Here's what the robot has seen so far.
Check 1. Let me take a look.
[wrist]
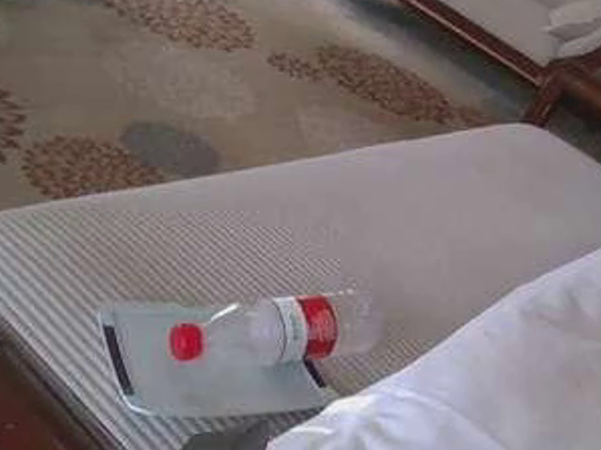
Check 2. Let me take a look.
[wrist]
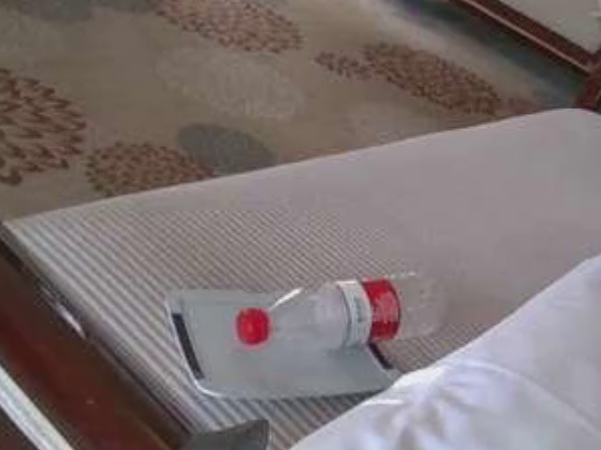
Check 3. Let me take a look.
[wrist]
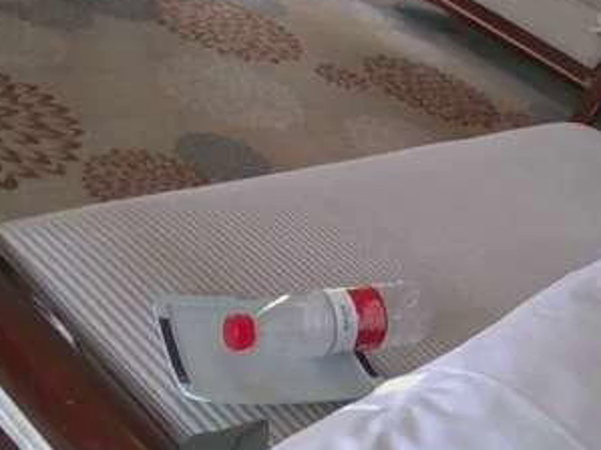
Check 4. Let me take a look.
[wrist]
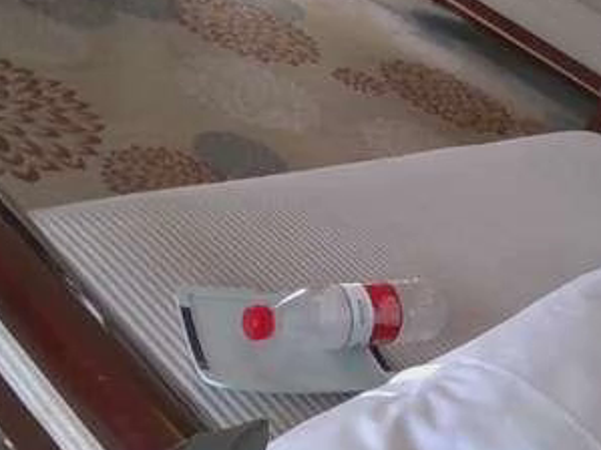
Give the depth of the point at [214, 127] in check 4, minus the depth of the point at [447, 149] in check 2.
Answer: 0.87 m
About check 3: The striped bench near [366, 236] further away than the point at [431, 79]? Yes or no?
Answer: no
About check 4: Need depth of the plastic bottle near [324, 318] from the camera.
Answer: 0.74 m
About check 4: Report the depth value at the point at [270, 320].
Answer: 0.72 m
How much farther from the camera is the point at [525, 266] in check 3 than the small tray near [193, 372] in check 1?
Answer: 0.35 m
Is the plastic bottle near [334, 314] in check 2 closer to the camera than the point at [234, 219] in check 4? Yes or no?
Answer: yes
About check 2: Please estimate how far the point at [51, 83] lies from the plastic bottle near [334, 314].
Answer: 1.53 m
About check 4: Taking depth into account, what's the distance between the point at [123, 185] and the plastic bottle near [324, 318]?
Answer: 1.11 m
